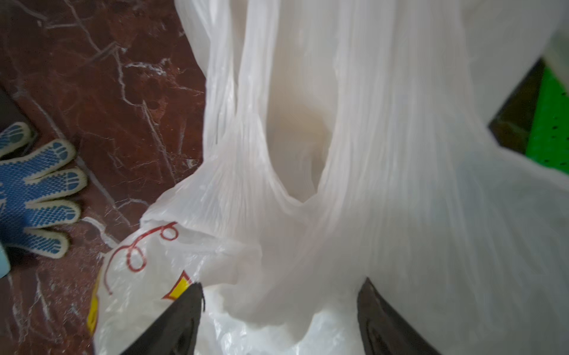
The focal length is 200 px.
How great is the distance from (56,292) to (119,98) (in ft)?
0.763

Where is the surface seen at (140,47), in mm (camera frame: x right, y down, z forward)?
(-163, -146, 237)

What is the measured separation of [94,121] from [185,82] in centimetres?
12.7

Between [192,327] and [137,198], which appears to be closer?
[192,327]

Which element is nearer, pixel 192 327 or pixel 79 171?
pixel 192 327

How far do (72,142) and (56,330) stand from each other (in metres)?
0.213

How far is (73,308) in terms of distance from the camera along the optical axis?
0.236 meters

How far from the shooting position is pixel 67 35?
25.6 cm

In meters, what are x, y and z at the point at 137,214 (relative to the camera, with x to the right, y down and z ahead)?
(-0.160, 0.038, 0.228)

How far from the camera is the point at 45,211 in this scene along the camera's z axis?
9.24 inches

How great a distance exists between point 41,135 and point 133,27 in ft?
0.574

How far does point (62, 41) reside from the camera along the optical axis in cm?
25.7

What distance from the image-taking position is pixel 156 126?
0.751 feet

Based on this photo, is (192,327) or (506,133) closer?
(192,327)

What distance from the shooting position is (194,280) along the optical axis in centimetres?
15.2

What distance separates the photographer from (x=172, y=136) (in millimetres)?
225

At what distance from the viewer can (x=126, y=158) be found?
23.4 centimetres

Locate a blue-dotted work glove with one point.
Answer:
(33, 190)
